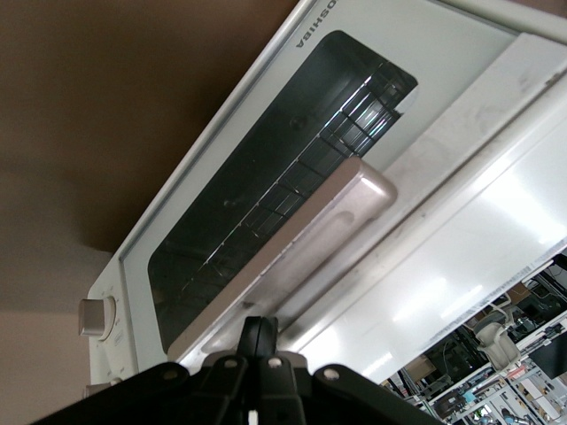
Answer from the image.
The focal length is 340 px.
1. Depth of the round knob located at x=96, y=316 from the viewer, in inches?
Roughly 11.1 inches
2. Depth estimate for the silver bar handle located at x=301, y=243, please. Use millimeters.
Roughly 137 millimeters
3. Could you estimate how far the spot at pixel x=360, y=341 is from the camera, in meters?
Roughly 0.195 meters
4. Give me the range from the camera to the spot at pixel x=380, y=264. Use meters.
Roughly 0.142 meters
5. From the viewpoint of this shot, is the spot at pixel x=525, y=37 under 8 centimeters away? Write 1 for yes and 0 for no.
0
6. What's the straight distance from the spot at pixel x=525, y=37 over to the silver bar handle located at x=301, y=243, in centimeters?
Roughly 11.4 centimeters
